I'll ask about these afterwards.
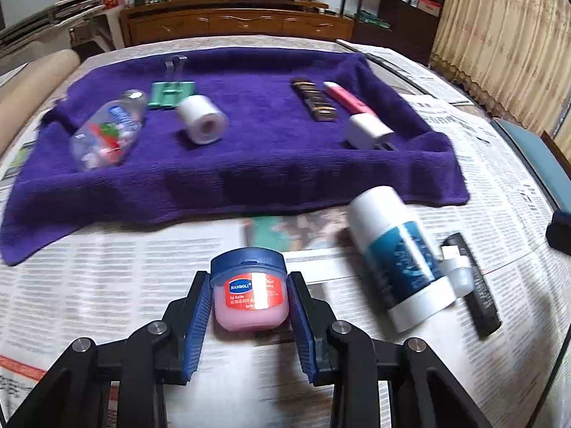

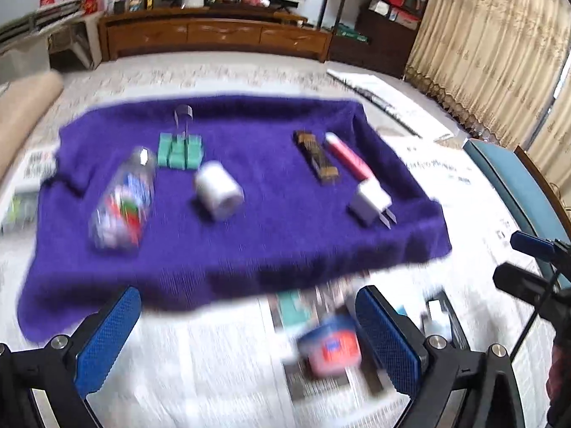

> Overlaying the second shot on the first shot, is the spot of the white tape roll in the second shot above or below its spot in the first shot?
below
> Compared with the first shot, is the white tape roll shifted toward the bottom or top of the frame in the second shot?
bottom
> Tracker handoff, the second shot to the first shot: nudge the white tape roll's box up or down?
up
